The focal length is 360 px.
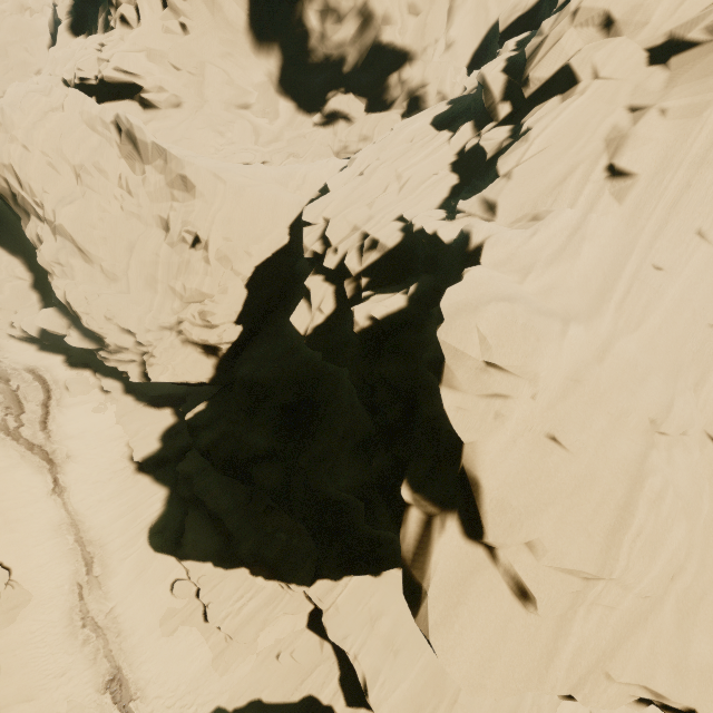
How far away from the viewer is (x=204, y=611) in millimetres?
18781

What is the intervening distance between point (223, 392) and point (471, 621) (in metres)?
19.2

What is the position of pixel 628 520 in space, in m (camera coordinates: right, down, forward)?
(4.35, 2.63, 5.70)

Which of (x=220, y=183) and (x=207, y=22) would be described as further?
(x=207, y=22)

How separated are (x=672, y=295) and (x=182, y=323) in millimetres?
21815

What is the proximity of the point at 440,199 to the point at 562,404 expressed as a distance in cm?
946

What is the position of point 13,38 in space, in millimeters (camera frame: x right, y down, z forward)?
(-35705, -33150, 37156)

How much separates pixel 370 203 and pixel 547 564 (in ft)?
44.2

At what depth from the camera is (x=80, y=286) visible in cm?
2052

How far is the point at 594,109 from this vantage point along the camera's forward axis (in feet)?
33.9

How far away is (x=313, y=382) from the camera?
16281 millimetres

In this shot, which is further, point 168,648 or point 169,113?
point 169,113

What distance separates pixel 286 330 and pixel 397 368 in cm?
1175

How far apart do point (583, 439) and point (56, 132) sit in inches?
1062

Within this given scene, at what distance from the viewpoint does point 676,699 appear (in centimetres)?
592

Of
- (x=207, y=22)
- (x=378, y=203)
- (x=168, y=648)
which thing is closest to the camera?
(x=378, y=203)

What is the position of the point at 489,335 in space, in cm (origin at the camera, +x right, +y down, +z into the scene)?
(190, -29, 509)

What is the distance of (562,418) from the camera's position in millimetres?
6141

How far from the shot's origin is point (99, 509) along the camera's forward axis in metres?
21.2

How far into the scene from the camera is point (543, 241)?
762cm

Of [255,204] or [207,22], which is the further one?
[207,22]

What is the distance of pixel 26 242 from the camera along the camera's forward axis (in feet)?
82.9

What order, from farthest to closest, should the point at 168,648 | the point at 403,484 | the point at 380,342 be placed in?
the point at 168,648 > the point at 380,342 > the point at 403,484
